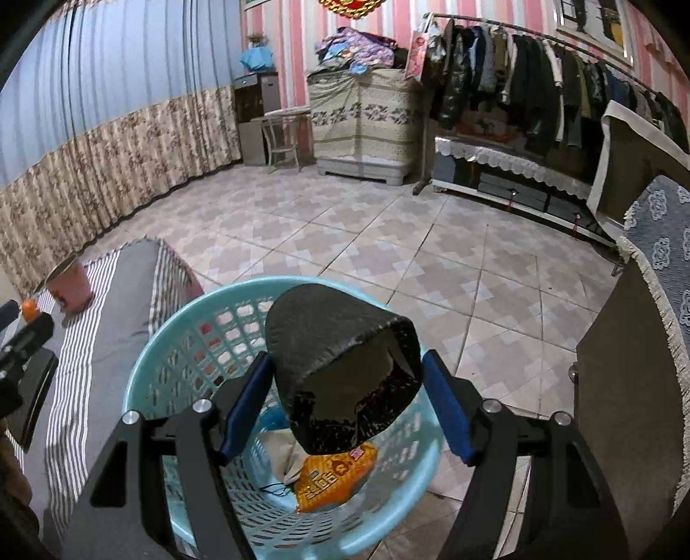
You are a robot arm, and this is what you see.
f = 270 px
### How far into the scene is point (169, 335), counting from the camera? Round it.
0.2 meters

### What depth does the camera see point (287, 169) at? Round it.
2.3 meters

### Work out whether point (217, 166) or point (169, 185) is the more distant one.
point (217, 166)

### the depth at point (408, 63)? Round it.
1.2 meters

### Give me the depth of point (322, 89). Round it.
1.6 meters

